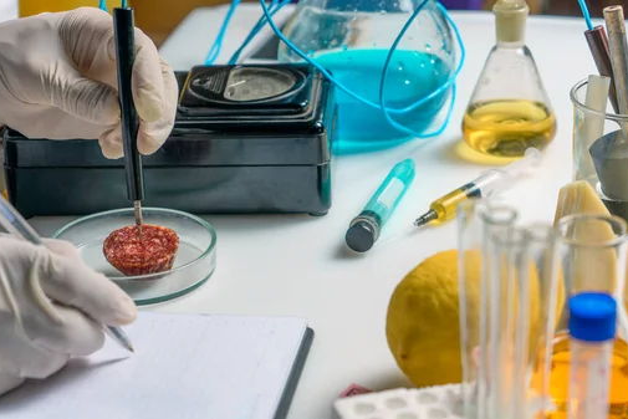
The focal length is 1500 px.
**What's the real length of the petri dish, longest dimension?
(a) 133 mm
(b) 59 mm
(c) 200 mm
(d) 89 mm**
d

**Edge to edge, how wide is the lemon?
(a) 147 mm
(b) 74 mm**
b

**i need the depth for the white latex glove at [60, 80]
(a) 1633 mm
(b) 807 mm
(c) 399 mm**
b

**how long is the black box actually, not in the image
(a) 311 mm
(b) 110 mm
(c) 185 mm**
c

